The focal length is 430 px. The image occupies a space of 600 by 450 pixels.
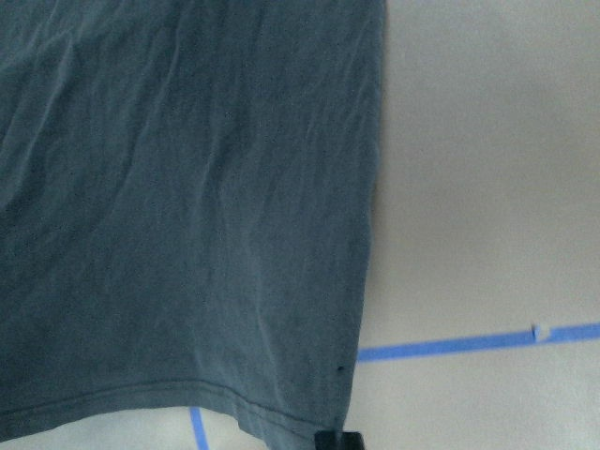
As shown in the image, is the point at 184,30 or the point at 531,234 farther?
the point at 184,30

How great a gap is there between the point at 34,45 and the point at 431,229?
37.4 centimetres

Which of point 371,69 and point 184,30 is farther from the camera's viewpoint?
point 184,30

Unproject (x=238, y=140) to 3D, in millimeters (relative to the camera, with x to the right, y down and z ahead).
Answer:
(-47, -62, 322)

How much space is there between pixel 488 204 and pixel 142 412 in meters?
0.32

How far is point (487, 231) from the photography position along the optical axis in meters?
0.29

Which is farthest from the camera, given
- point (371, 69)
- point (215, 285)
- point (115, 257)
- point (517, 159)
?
point (115, 257)

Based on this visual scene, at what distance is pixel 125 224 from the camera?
352 millimetres

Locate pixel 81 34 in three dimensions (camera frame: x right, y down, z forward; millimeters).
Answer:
(-186, -160, 365)

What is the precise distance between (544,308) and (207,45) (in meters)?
0.30

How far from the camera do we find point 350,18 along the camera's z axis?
0.30 metres

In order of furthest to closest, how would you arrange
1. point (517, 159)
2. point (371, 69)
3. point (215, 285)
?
1. point (215, 285)
2. point (371, 69)
3. point (517, 159)

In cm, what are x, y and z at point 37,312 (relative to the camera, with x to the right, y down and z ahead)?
(-22.8, 7.7, 37.3)

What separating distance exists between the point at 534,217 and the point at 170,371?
0.29 m

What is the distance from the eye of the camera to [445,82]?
0.29 metres

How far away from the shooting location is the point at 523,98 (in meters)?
0.28

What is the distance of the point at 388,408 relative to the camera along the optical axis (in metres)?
0.31

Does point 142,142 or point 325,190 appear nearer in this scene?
point 325,190

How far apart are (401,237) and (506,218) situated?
68 mm

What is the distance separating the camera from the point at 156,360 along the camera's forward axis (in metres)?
0.34

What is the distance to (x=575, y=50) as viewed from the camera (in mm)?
266

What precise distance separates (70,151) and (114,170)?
4.9 centimetres

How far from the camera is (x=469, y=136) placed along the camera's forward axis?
0.942 feet
